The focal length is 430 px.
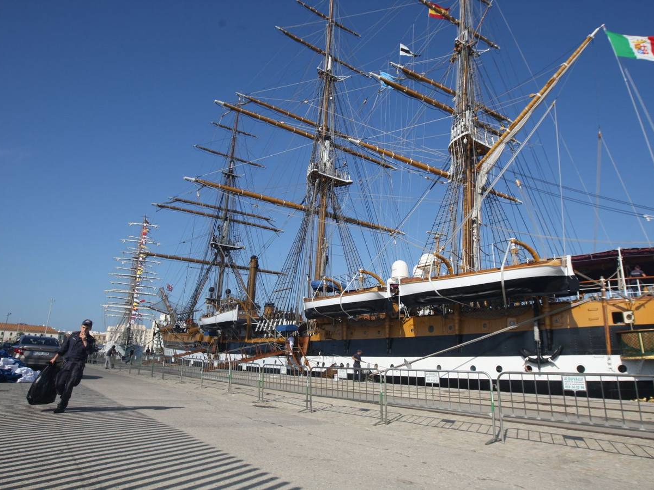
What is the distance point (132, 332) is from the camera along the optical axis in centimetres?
5752

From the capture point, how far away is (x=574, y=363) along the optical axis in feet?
41.1

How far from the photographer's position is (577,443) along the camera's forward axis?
20.1ft

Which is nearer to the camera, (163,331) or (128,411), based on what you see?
(128,411)

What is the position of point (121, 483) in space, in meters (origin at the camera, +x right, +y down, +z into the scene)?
(-1.80, 2.09, 3.76)

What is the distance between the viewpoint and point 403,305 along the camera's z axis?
16.9 metres

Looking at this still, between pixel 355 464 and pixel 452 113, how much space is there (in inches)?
1021

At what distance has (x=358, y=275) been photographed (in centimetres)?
1980

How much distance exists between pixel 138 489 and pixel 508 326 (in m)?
13.2

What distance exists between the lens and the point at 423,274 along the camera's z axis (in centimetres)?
2112

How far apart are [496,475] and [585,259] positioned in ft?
41.6

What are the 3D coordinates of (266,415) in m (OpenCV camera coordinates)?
(-1.25, 3.52, 8.81)

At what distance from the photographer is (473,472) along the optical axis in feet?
15.4

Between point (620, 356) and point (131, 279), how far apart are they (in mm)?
68186

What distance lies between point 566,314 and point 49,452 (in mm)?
13374

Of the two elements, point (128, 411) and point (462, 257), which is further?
point (462, 257)

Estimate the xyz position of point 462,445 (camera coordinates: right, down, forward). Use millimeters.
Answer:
(1985, 2922, 6160)

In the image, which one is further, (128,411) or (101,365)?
(101,365)

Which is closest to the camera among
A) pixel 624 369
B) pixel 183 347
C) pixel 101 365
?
pixel 624 369

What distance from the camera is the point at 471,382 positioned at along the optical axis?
1487 cm

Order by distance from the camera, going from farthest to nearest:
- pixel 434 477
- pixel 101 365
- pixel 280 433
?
1. pixel 101 365
2. pixel 280 433
3. pixel 434 477

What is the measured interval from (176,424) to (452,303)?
37.3 ft

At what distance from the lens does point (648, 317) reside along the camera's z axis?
38.4ft
